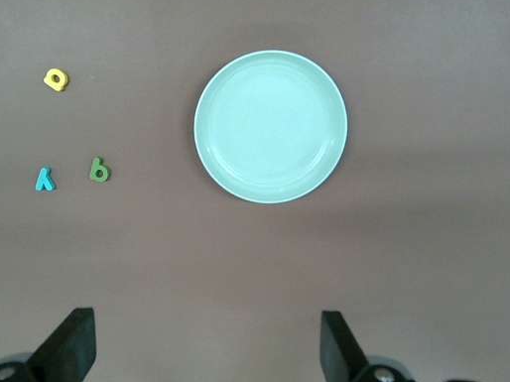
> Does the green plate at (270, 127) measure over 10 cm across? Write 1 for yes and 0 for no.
1
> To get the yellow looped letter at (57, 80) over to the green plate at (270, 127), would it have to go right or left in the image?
Right
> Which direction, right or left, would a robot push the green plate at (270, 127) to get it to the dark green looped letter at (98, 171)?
Left
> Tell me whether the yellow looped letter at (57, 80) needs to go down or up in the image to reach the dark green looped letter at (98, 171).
Down
